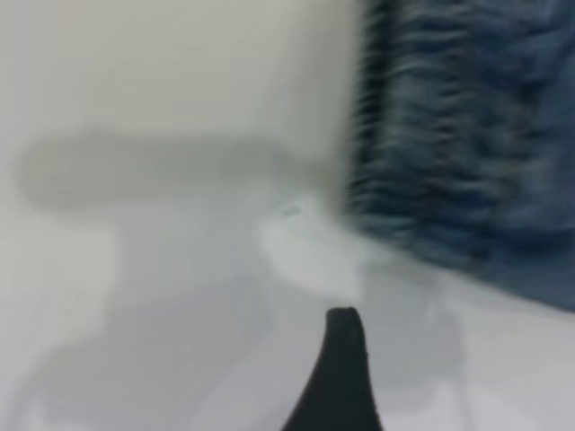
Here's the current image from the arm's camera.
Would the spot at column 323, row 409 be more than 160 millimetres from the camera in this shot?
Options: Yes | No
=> No
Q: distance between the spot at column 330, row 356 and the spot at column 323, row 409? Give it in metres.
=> 0.017 metres
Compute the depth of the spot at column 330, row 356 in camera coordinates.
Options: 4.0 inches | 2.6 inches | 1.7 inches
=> 4.0 inches
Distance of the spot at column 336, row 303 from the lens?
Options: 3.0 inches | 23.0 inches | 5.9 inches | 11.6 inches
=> 11.6 inches
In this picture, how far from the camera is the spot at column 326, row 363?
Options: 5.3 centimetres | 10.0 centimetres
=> 10.0 centimetres
